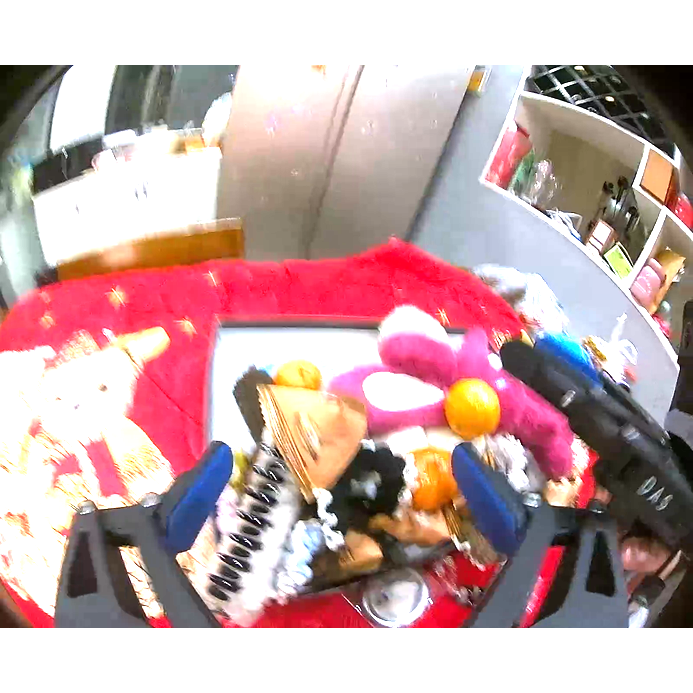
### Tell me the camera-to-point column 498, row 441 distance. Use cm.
18.2 cm

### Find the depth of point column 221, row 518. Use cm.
11.5 cm

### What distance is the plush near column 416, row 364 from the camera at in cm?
16.7 cm

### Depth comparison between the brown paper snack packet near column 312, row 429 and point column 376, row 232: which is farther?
point column 376, row 232

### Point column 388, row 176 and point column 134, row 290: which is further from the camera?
point column 388, row 176

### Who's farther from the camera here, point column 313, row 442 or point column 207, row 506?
point column 313, row 442

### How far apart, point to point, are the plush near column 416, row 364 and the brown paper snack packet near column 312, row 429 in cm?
8.9 cm

